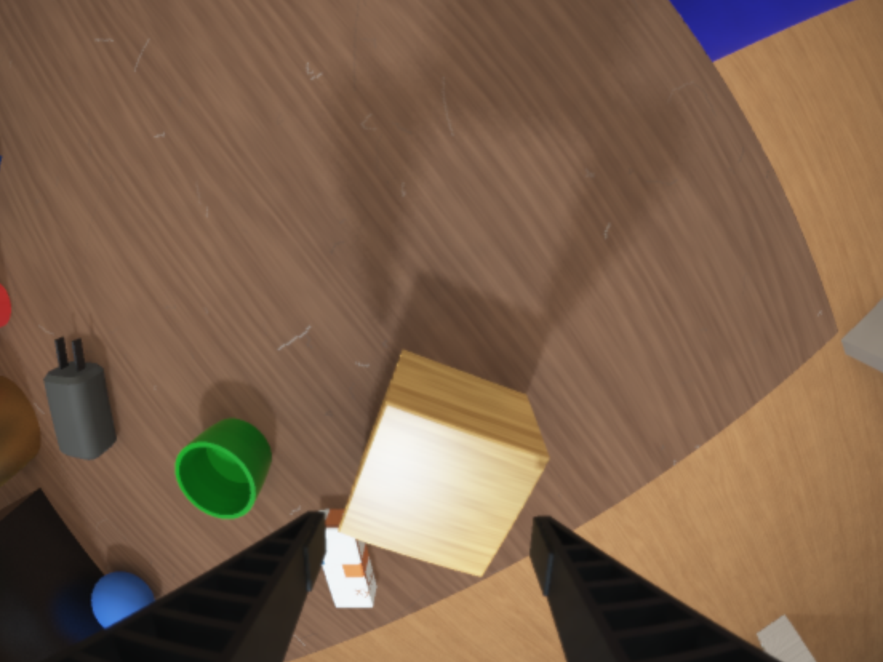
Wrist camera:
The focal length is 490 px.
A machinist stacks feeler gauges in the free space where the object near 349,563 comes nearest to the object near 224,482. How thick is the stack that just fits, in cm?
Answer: ~2.9cm
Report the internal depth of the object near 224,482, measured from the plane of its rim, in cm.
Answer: ~2.5cm
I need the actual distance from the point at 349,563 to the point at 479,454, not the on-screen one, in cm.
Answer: ~10.9cm
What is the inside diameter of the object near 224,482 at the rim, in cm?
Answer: ~3.5cm
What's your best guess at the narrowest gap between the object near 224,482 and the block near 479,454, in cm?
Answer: ~4.1cm
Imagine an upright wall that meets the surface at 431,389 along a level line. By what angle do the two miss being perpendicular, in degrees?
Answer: ~90 deg
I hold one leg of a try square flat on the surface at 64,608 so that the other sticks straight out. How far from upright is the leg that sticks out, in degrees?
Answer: ~90 deg
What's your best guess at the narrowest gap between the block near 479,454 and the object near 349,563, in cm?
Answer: ~2.8cm
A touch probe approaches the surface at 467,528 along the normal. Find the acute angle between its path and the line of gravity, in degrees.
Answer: ~0 deg
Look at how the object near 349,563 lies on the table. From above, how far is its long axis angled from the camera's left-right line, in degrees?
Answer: ~84 deg
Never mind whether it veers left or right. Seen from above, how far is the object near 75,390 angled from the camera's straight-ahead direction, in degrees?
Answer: ~1 deg
